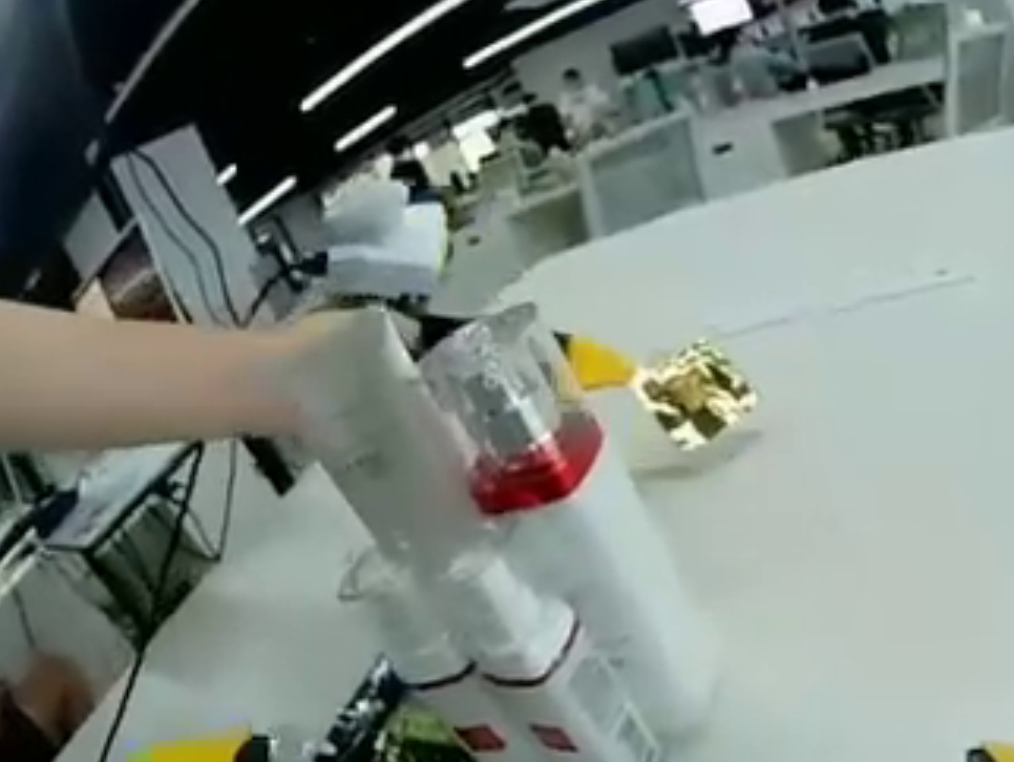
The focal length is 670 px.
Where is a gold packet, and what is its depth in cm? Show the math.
Position in the image: (691, 398)
Edge pixels: (668, 354), (722, 435)
Size in pixels = sqrt((722 - 668)^2 + (435 - 354)^2) = 97 px
Physical size: about 6.1 cm
Depth = focal length * physical size / size in pixels = 670 * 6.1 / 97 = 42.1 cm
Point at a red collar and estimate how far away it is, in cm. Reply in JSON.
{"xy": [543, 473], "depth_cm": 18.7}
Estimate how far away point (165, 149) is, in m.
3.758
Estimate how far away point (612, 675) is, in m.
0.204
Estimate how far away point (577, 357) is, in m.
0.373
